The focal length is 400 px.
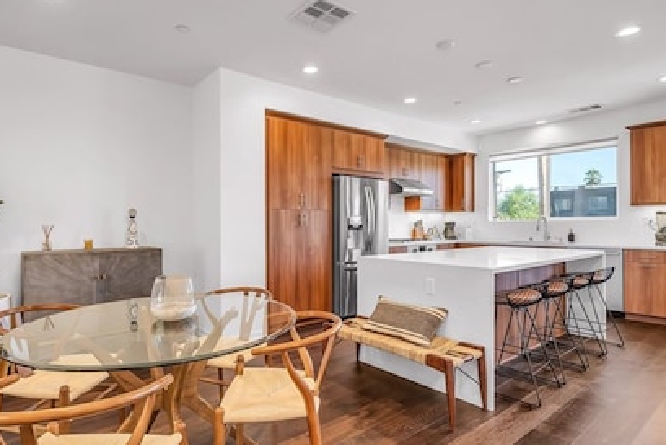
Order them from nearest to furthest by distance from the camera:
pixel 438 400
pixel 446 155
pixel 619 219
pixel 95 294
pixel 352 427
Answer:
pixel 352 427
pixel 438 400
pixel 95 294
pixel 619 219
pixel 446 155

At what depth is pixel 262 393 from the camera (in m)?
1.76

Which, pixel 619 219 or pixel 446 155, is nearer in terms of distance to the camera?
pixel 619 219

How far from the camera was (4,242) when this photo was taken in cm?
333

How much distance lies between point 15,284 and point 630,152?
7303 mm

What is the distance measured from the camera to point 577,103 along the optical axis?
559 cm

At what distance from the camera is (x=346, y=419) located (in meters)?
2.45

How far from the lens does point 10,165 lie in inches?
134

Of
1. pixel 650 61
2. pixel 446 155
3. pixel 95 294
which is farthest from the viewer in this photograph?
pixel 446 155

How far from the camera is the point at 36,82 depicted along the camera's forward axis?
357 centimetres

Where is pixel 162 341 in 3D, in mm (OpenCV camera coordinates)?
(-702, 487, 1546)

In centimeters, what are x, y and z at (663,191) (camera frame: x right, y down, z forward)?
(406, -35, 533)

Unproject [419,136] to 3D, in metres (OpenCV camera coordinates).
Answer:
(1.24, -1.25, 6.17)

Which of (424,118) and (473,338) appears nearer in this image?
(473,338)

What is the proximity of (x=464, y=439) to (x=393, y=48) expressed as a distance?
3147 mm

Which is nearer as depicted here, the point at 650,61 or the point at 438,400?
the point at 438,400

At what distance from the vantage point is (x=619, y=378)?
126 inches

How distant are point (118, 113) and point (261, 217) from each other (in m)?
1.81

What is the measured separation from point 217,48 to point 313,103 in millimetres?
1439

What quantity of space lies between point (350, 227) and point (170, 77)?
2.64 metres

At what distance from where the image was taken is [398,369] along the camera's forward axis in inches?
125

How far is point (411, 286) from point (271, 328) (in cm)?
154

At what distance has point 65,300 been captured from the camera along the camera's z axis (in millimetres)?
3314
